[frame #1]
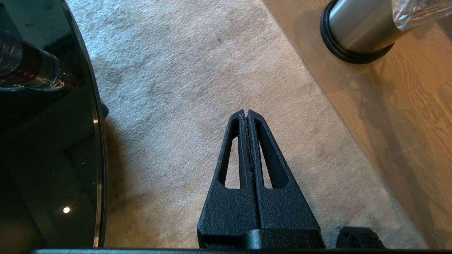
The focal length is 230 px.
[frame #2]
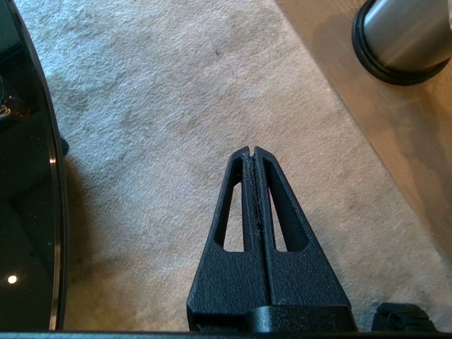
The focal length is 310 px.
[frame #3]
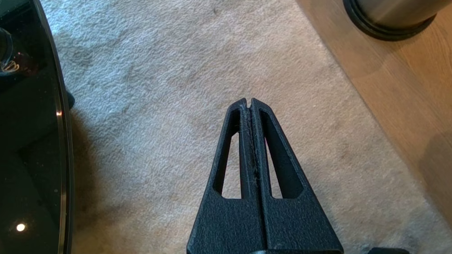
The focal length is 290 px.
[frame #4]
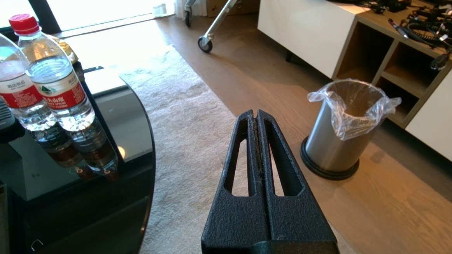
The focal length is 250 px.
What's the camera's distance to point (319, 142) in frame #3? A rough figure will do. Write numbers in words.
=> six hundred seventy-two millimetres
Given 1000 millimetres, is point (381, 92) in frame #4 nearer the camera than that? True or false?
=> true
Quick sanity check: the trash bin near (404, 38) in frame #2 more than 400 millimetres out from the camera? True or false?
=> true
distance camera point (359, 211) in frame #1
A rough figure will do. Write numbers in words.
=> six hundred forty-nine millimetres
